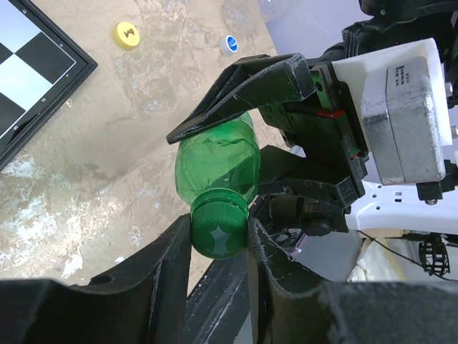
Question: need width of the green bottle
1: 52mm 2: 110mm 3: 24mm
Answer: 1

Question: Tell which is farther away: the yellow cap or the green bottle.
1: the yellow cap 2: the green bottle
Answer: 1

